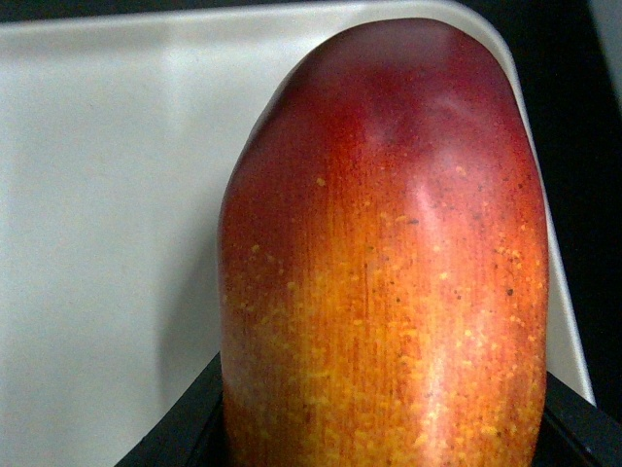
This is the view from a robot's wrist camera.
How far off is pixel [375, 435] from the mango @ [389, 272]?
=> 0.9 inches.
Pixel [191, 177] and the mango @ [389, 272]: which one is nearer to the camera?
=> The mango @ [389, 272].
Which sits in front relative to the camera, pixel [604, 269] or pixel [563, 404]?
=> Pixel [563, 404].
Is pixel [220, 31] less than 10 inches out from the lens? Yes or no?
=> Yes.
